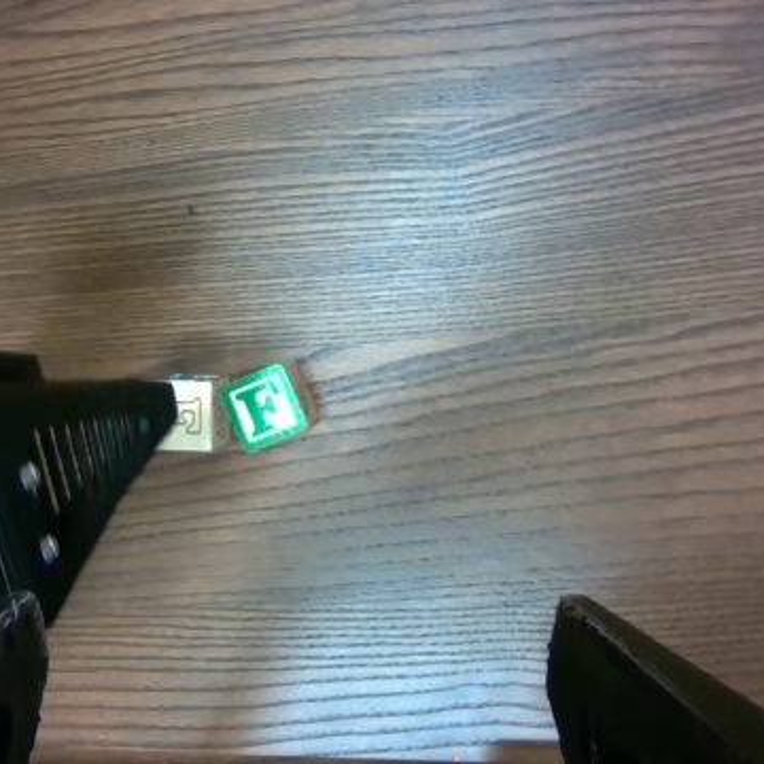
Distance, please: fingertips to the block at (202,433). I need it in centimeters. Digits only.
20.3
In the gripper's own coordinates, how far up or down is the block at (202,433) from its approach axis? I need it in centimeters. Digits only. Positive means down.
7.2
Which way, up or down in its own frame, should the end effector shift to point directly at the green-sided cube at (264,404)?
down
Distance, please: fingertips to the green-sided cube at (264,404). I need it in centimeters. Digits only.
19.3
